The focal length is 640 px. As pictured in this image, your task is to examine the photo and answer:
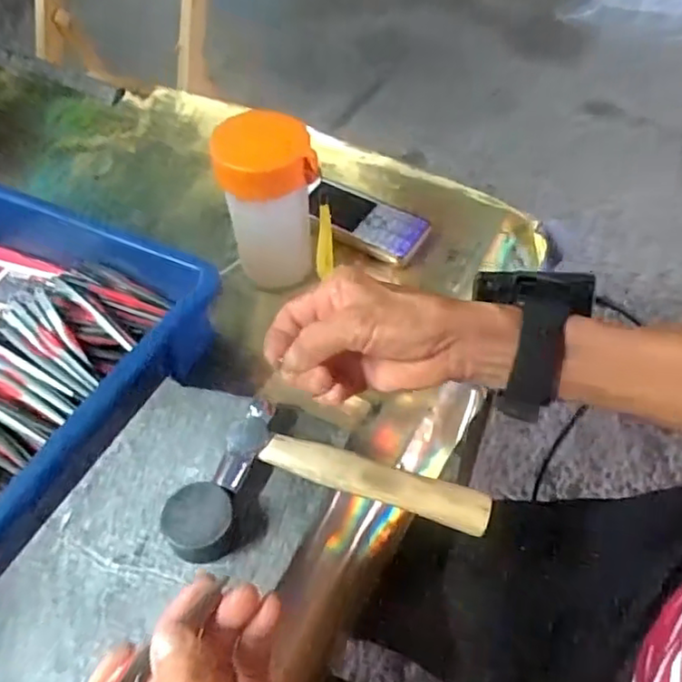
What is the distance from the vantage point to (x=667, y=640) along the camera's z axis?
1.053 feet

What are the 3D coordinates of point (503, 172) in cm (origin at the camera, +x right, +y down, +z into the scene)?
(35.5, -36.7, 139.3)

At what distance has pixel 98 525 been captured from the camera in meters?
0.35

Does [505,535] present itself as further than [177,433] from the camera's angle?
Yes

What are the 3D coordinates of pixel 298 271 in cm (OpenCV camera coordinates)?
(-3.5, -5.8, 53.2)

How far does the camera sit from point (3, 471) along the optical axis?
0.39 m

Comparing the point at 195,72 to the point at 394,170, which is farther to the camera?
the point at 195,72

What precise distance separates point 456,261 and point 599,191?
3.112ft

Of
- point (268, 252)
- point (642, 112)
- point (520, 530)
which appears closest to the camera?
point (520, 530)

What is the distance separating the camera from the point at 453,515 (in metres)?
0.34

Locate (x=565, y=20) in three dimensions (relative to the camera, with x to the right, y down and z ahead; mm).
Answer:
(654, -934, 1859)

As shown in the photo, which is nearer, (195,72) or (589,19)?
(195,72)

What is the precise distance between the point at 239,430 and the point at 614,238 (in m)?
1.12

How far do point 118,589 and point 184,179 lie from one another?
0.41 meters

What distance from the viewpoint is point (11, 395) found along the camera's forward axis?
0.41 metres

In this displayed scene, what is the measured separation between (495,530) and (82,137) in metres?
0.55

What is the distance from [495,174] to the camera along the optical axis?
1409 millimetres

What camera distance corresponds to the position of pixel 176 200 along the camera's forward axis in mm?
603

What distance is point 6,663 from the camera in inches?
12.20

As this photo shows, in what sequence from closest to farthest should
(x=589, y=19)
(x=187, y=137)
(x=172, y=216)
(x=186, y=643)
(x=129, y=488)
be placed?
(x=186, y=643) < (x=129, y=488) < (x=172, y=216) < (x=187, y=137) < (x=589, y=19)

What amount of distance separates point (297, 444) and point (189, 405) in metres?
0.08

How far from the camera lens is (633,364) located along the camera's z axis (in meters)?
0.33

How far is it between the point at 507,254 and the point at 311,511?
1.045 ft
